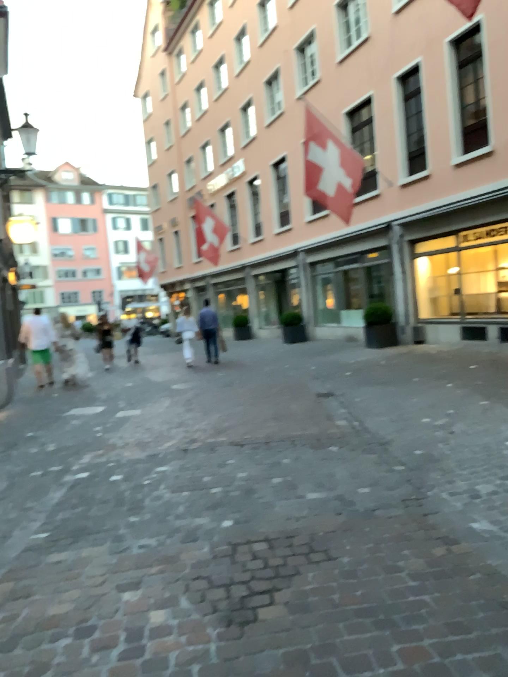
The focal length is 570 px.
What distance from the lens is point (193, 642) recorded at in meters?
2.19

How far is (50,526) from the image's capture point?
11.8 feet

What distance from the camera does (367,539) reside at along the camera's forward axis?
3.03 metres

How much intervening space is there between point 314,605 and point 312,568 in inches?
13.4

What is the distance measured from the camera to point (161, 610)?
245 cm

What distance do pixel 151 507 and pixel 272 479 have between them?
0.94 m

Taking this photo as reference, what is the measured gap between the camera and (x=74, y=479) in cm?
459

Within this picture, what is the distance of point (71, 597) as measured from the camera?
2.64 metres

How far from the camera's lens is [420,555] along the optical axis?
2803mm

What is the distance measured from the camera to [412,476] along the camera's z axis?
406 centimetres

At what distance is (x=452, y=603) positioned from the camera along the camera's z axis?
2350 mm

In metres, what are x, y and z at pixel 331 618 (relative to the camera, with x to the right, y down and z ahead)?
(0.31, 1.16, 2.28)

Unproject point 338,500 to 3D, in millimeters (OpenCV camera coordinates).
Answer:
(558, 1098, 3684)

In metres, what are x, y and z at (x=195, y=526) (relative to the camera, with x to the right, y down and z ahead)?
(-0.34, 1.17, 3.39)
